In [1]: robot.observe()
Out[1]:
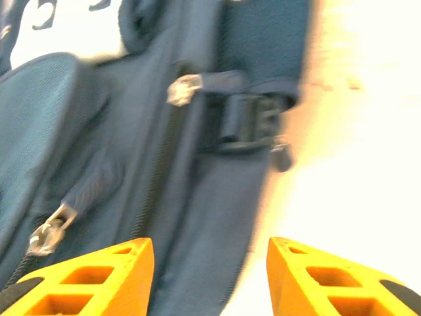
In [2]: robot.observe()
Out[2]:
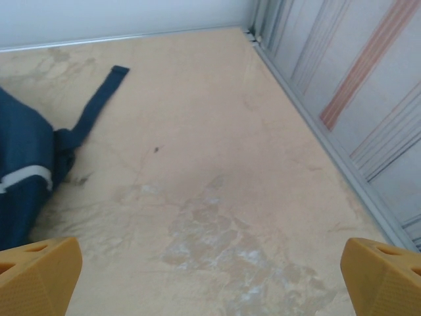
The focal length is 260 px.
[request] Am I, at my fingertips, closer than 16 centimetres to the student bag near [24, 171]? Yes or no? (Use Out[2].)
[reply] No.
